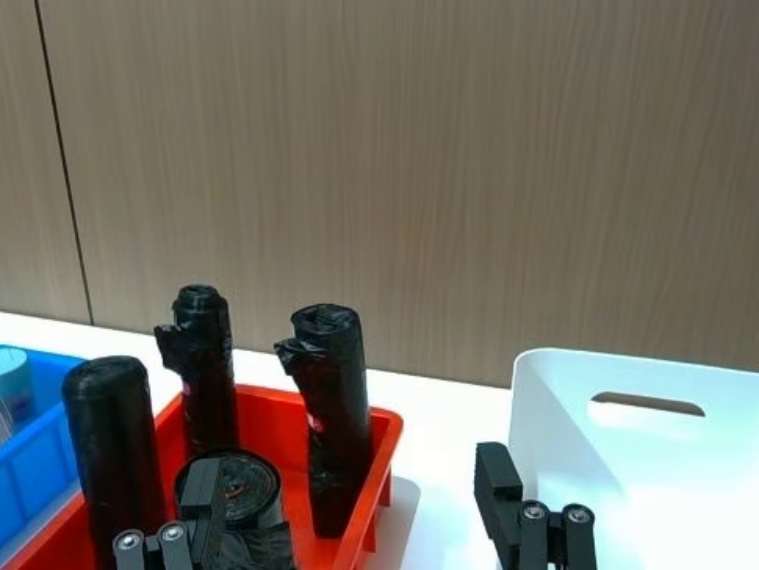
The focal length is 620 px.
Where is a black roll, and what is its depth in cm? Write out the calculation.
Pixel: (107, 393)
Edge pixels: (81, 488), (160, 477)
Span in the image = sqrt((160 - 81)**2 + (488 - 477)**2) = 80 px
Real span ~ 4.3 cm
Depth = focal length * real span / span in the image = 620 * 4.3 / 80 = 33.3 cm
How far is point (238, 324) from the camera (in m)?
0.707
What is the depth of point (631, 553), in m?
0.420
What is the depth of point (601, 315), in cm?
57.8
